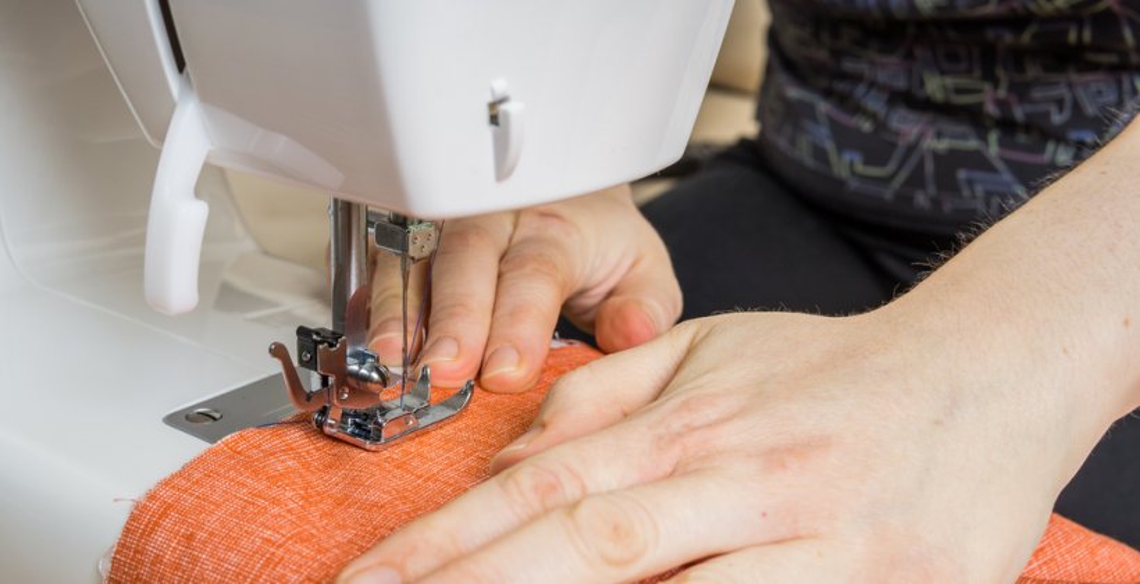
Q: In the real world, how wide is the white plastic lever @ [177, 212] in centimetres?
A: roughly 1.1 centimeters
Q: distance camera the sewing machine presser foot
Answer in centimetres.
A: roughly 38.1 centimeters
Q: Length of the sewing machine presser foot (longest side) in centimetres?
A: roughly 3.8 centimeters
Q: Depth estimate for the white plastic lever @ [177, 212], please. Answer in centimetres.
A: roughly 35.5 centimeters
Q: How much jaw opening does the sewing machine presser foot require in centimetres?
A: roughly 1.8 centimeters
